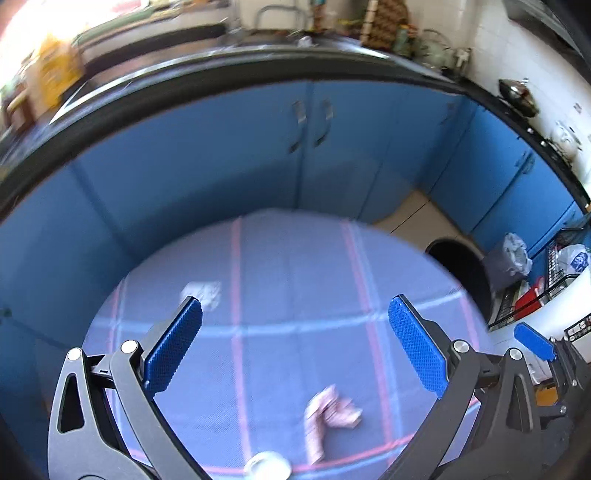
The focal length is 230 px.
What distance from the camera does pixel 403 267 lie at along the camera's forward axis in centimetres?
28.5

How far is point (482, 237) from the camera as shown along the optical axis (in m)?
1.057

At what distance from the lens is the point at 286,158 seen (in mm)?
422

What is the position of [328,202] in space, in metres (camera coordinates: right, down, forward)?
(0.099, -0.104, 0.666)

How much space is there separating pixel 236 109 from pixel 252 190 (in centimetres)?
17.5

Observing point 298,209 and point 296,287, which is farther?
point 298,209

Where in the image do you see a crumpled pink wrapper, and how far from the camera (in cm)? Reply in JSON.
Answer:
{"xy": [329, 414], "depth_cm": 16.1}

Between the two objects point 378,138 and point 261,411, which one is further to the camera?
point 378,138

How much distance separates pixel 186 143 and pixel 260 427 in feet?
1.152

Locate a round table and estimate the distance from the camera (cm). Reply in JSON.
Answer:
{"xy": [296, 288], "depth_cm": 25.6}

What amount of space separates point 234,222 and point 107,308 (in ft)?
0.701

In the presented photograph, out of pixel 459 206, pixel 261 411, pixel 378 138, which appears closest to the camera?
pixel 261 411

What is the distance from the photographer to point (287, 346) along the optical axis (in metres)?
0.217

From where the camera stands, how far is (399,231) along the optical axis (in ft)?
3.720

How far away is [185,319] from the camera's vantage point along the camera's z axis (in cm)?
8.9

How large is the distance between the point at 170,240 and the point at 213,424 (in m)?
0.318

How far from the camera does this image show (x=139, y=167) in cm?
24.4

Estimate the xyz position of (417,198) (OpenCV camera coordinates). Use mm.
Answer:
(802, -257, 1323)

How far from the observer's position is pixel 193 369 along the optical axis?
18.9cm
